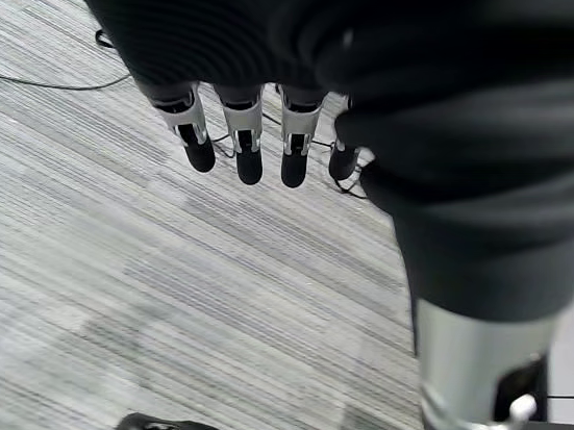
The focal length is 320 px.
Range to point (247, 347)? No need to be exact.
58 centimetres
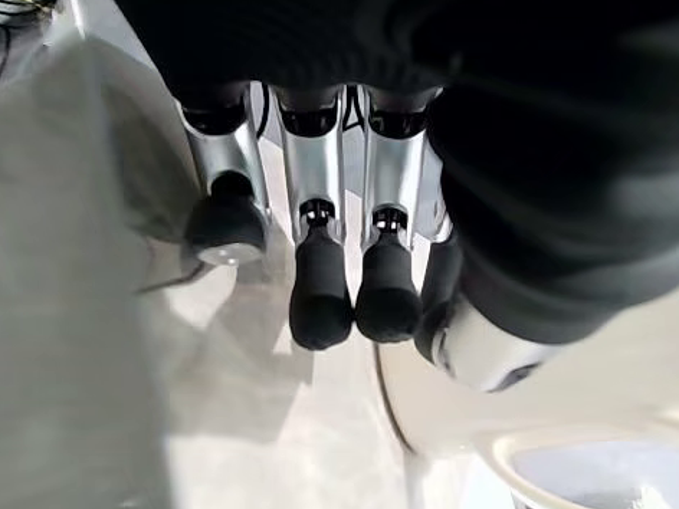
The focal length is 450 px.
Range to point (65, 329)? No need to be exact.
14 centimetres
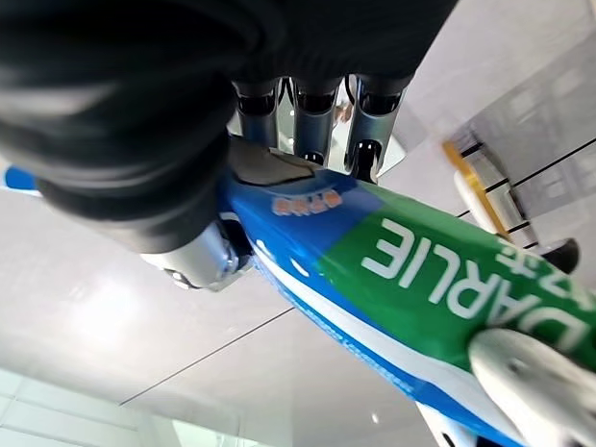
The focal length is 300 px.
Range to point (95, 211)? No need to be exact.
7 centimetres
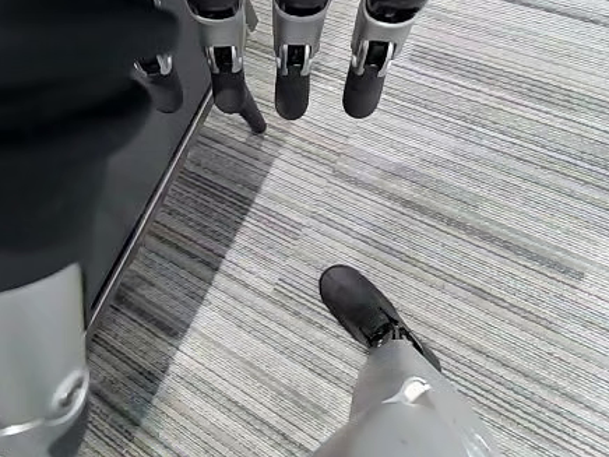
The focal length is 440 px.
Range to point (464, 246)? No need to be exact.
59 centimetres
